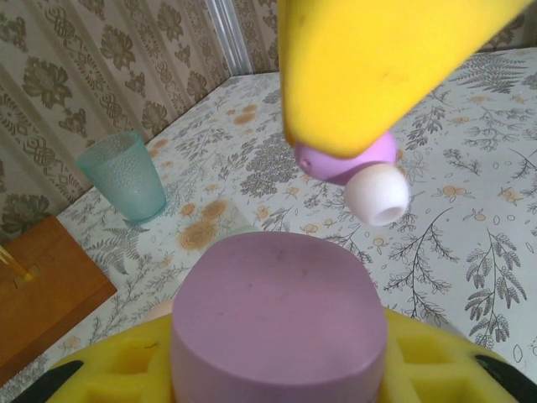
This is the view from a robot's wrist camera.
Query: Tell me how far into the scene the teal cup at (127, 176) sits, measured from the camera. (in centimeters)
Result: approximately 36.8 centimeters
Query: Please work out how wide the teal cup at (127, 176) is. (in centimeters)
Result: approximately 6.7 centimeters
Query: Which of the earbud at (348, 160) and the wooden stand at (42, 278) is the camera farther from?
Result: the wooden stand
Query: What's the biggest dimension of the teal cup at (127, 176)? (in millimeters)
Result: approximately 113 millimeters
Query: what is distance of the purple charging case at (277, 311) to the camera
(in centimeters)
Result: approximately 5.5 centimeters
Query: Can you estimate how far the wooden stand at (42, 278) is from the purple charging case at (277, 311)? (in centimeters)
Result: approximately 39.9 centimeters
